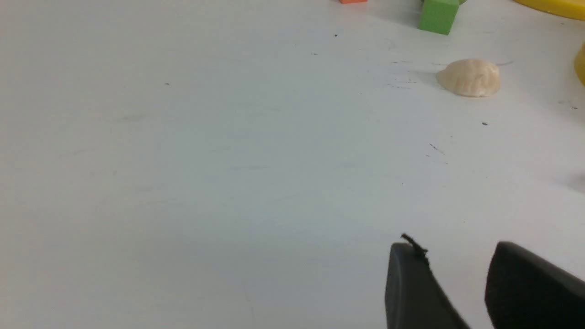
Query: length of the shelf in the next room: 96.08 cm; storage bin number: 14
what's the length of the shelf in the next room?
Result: the shelf in the next room is 96.08 cm long.
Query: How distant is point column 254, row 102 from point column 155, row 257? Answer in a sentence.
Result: As the crow flies, point column 155, row 257 to point column 254, row 102 is 160 mm.
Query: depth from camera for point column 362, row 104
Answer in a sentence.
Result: The z-distance from the camera to point column 362, row 104 is 354 mm.
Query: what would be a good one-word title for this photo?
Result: tabletop
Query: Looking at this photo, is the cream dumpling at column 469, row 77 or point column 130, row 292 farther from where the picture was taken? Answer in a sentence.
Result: Comparing the cream dumpling at column 469, row 77 with point column 130, row 292, the object at greater depth is the cream dumpling at column 469, row 77.
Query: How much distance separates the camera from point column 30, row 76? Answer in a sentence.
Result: In camera coordinates, point column 30, row 76 has a depth of 331 mm.
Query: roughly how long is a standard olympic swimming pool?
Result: an olympic swimming pool is 50 metres long.
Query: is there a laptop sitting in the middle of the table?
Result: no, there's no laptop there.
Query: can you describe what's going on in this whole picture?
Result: it's a close view of a mostly bare, pale tabletop with some dark marks and specks on it. a few things sit near the top and right edges, including a beige rounded lump and some brightly coloured items that are partly cut off. dark gripper fingers poke in from the bottom right.
